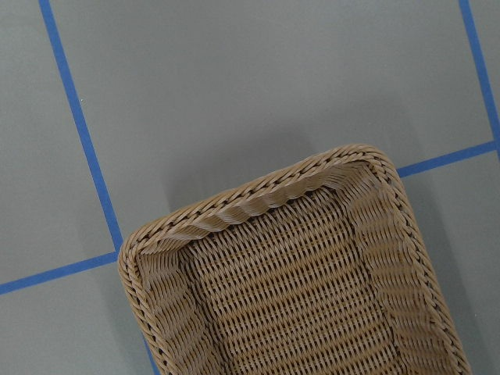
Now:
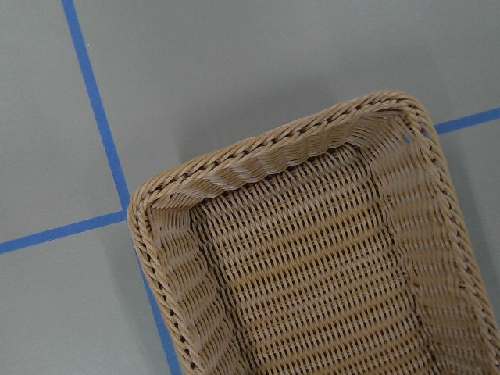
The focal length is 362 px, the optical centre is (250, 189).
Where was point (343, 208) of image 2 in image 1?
[321, 246]
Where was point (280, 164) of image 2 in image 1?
[260, 208]
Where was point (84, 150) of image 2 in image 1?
[79, 196]
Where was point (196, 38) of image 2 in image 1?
[182, 91]
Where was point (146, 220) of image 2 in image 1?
[135, 266]
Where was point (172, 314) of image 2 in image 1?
[161, 353]
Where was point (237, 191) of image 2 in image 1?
[222, 233]
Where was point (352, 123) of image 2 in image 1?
[325, 172]
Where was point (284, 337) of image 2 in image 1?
[270, 368]
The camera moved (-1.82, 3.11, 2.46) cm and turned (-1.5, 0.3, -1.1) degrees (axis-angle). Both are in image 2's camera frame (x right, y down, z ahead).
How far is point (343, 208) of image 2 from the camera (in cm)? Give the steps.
Same point in image 1: (321, 246)
Lens distortion: small
Corrected for the turn = (321, 246) rotated by (1.5, -0.3, 1.1) degrees = (318, 238)
Parallax in y = 238 − 208 = 30 px
Pixels from centre = 238 − 189 = 49 px
Depth = (focal length × move down − pixels from centre × move ahead) / parallax = (362 × 3.11 − 49 × 2.46) / 30 = (1125.82 − 120.54) / 30 = 1005.28 / 30 = 33.5 cm
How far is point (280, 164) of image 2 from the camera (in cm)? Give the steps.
Same point in image 1: (260, 208)
Lens distortion: small
Corrected for the turn = (260, 208) rotated by (1.5, -0.3, 1.1) degrees = (258, 199)
Parallax in y = 199 − 164 = 35 px
Pixels from centre = 199 − 189 = 10 px
Depth = (focal length × move down − pixels from centre × move ahead) / parallax = (362 × 3.11 − 10 × 2.46) / 35 = (1125.82 − 24.6) / 35 = 1101.22 / 35 = 31.5 cm
